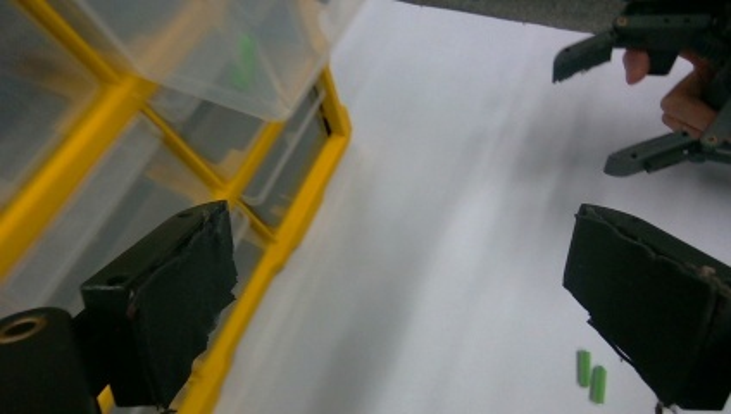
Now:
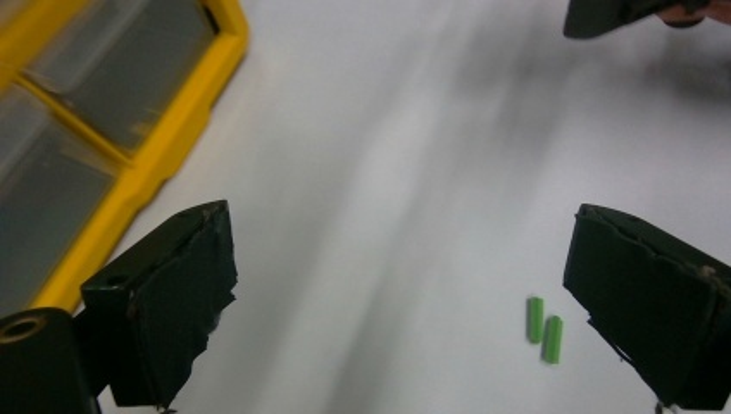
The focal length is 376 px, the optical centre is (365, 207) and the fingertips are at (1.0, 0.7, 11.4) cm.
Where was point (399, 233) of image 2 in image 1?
[471, 294]
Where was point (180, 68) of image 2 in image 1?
[305, 164]
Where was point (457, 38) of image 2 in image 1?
[515, 132]
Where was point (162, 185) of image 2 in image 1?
[291, 254]
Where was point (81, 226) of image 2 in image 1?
[243, 287]
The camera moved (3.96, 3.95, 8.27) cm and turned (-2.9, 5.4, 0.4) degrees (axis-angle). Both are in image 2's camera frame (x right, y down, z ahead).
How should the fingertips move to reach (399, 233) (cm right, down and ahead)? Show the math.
Match in image 1: (471, 294)
Lens distortion: small
Without the rotation = (471, 294) rotated by (2.9, -5.4, -0.4) degrees = (433, 272)
Parallax in y = 272 - 233 = 39 px
Pixels from centre = 272 - 207 = 65 px
Depth = (focal length · move down - pixels from centre · move ahead) / parallax = (376 · 3.95 - 65 · 8.27) / 39 = (1485.2 - 537.55) / 39 = 947.65 / 39 = 24.3 cm
Right of the camera = (x - centre x) · depth / focal length = (399 - 365) · 24.3 / 376 = 2.2 cm
Down from the camera = (y - centre y) · depth / focal length = (233 - 207) · 24.3 / 376 = 1.7 cm
Offset = (right, down, depth) - fingertips = (2.2, 1.7, 24.3) - (1.0, 0.7, 11.4) = (1.2, 1.0, 12.9) cm
Between the fingers? no
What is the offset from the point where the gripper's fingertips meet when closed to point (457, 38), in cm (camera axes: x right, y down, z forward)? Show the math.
Match in image 1: (515, 132)
Lens distortion: small
Without the rotation = (515, 132) rotated by (2.9, -5.4, -0.4) degrees = (476, 114)
Parallax in y = 114 - 38 = 76 px
Pixels from centre = 114 - 207 = -93 px
Depth = (focal length · move down - pixels from centre · move ahead) / parallax = (376 · 3.95 - (-93) · 8.27) / 76 = (1485.2 - (-769.11)) / 76 = 2254.31 / 76 = 29.7 cm
Right of the camera = (x - centre x) · depth / focal length = (457 - 365) · 29.7 / 376 = 7.3 cm
Down from the camera = (y - centre y) · depth / focal length = (38 - 207) · 29.7 / 376 = -13.3 cm
Offset = (right, down, depth) - fingertips = (7.3, -13.3, 29.7) - (1.0, 0.7, 11.4) = (6.3, -14.0, 18.3) cm
Between the fingers? no
